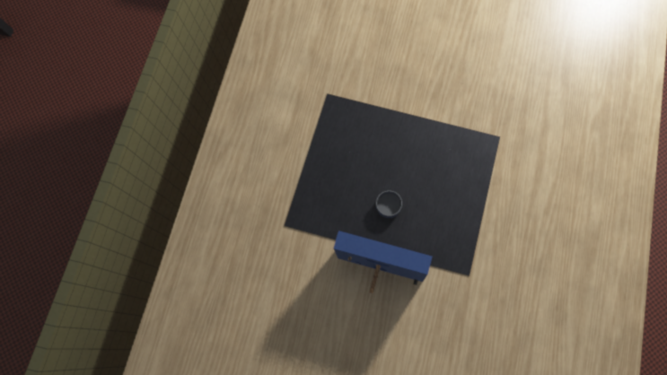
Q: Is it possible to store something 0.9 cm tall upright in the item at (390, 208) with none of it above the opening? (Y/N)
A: Y
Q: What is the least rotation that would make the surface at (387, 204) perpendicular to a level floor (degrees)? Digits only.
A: 90
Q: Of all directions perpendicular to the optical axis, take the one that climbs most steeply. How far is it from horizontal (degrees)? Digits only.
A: 16
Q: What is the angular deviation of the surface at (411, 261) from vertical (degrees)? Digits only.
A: 90
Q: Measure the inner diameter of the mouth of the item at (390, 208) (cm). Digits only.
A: 4.9
